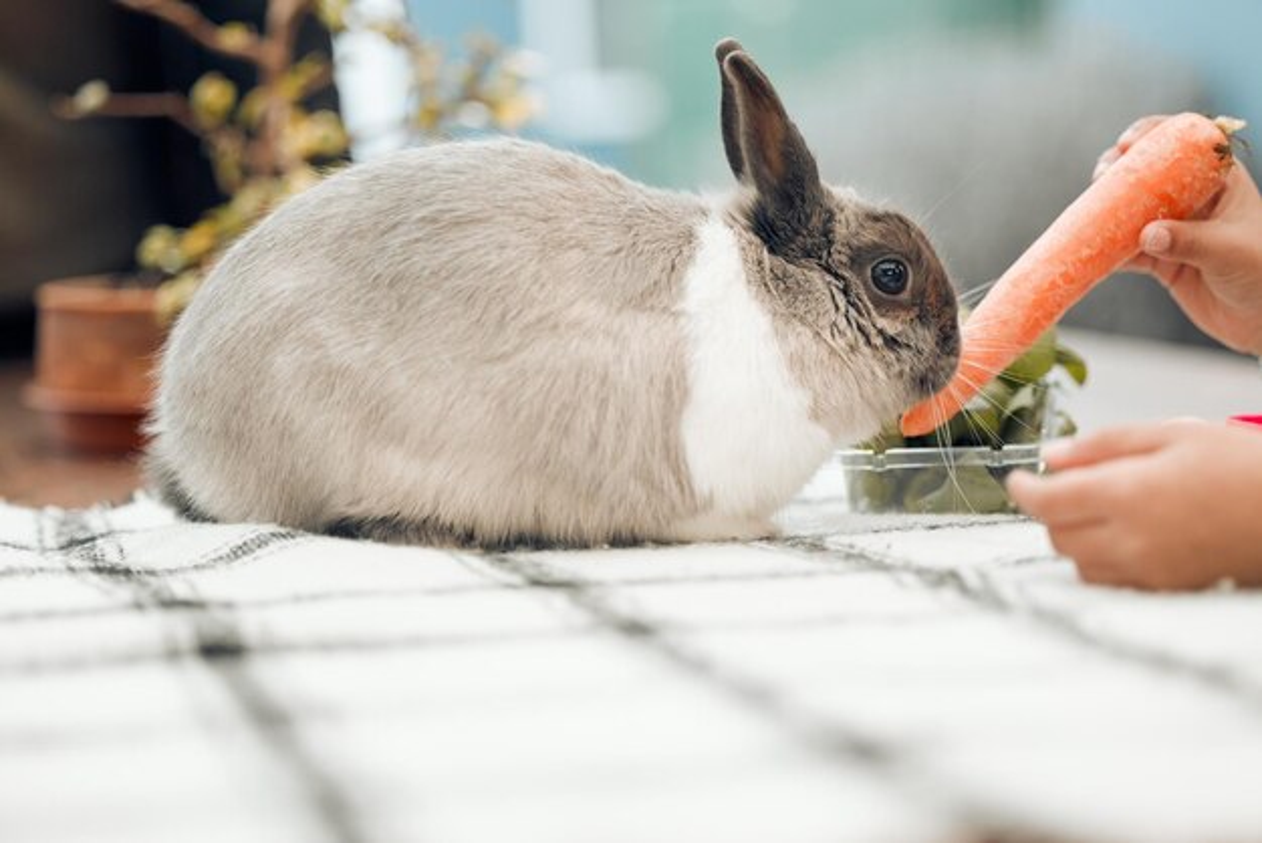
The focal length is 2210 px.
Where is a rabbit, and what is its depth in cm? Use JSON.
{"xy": [547, 347], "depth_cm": 85.3}
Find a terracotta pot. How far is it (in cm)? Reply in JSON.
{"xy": [95, 362], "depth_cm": 140.2}
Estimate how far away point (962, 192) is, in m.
1.625
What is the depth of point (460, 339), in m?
0.855
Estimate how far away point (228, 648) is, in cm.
72.0
